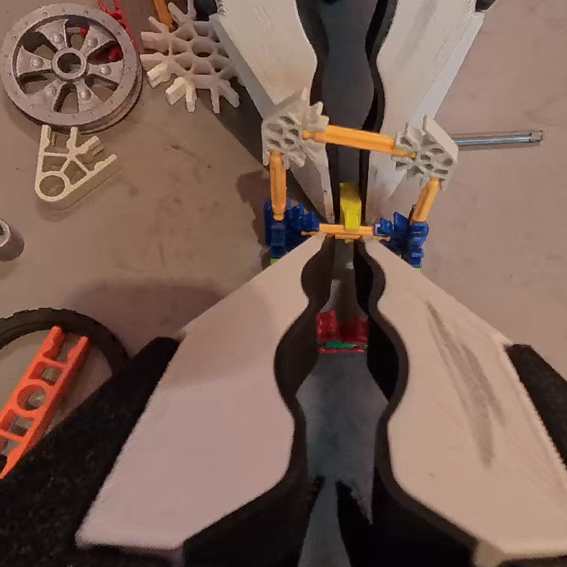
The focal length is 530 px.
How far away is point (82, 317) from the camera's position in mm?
148

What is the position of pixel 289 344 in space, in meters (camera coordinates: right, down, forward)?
(0.002, 0.011, 0.098)

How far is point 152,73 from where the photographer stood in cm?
17.0

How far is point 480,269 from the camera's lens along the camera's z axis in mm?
164

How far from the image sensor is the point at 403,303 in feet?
0.34

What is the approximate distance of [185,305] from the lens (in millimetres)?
157

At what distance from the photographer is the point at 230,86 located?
170mm

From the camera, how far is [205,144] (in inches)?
6.73

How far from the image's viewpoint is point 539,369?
8.5 cm

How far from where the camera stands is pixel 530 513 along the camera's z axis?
6.3 cm

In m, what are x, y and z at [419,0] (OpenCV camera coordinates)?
(0.031, -0.063, 0.117)
